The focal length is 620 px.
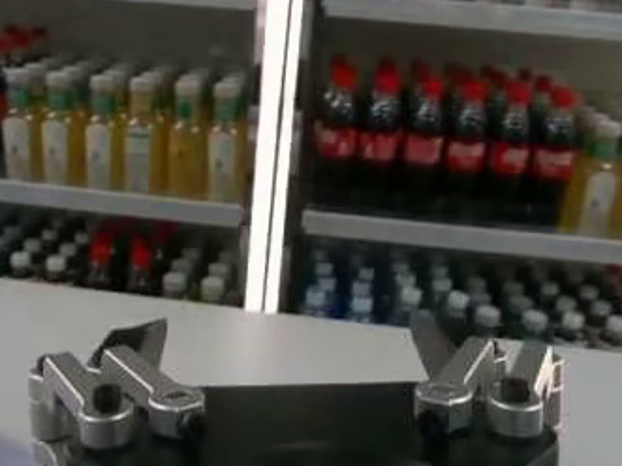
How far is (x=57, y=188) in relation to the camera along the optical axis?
1041mm

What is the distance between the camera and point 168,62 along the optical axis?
1261 millimetres

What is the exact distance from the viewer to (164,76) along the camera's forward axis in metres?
1.074

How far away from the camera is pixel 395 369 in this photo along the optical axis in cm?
46.7

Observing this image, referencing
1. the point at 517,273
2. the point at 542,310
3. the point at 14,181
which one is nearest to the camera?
the point at 14,181

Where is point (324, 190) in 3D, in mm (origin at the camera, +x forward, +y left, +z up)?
(1058, -21, 72)

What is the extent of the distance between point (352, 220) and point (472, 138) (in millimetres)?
236

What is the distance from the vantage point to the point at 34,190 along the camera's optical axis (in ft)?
3.411

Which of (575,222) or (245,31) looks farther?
(245,31)

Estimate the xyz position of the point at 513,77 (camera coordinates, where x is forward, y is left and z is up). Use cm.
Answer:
(116.1, -37.5, 28.8)

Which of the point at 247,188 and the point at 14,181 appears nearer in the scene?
the point at 247,188

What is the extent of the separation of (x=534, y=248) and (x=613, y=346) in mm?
226

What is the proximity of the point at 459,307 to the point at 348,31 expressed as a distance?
1.982ft

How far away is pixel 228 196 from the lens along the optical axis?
1.044 m

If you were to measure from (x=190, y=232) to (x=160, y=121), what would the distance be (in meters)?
0.305

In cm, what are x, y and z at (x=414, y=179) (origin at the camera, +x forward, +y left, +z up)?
(104.4, -17.0, 9.0)

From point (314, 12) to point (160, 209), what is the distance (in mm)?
410

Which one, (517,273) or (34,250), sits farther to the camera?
(517,273)

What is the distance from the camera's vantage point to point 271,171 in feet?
3.000

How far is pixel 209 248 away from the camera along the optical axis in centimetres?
125.3

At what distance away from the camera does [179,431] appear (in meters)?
0.161

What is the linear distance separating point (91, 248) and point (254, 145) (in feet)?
1.326

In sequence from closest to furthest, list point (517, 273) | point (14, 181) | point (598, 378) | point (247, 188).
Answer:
point (598, 378)
point (247, 188)
point (14, 181)
point (517, 273)
